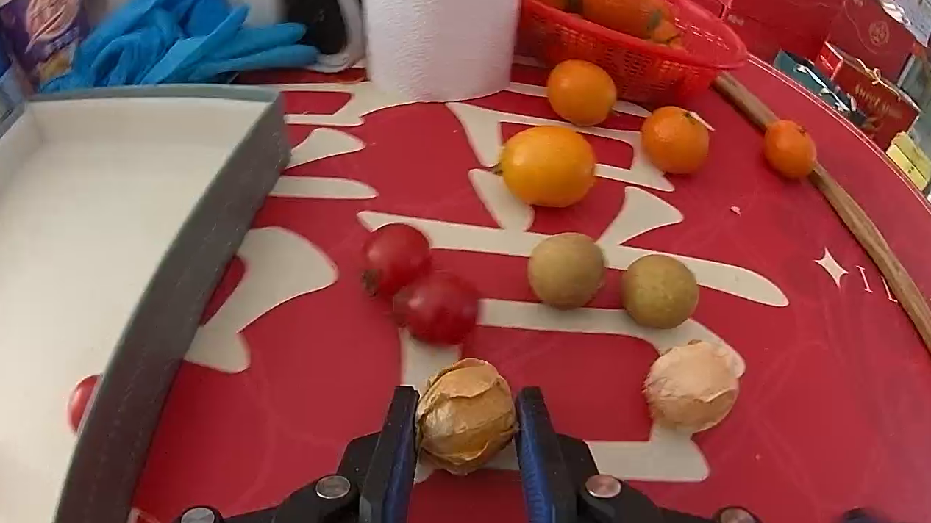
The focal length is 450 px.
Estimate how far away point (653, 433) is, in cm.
13.1
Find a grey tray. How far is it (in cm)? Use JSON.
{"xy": [183, 258], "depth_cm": 11.9}
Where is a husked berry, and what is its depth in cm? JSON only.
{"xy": [468, 424], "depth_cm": 10.5}
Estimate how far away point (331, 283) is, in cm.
15.2
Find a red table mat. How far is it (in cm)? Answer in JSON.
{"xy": [771, 448], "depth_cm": 12.9}
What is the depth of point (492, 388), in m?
0.11
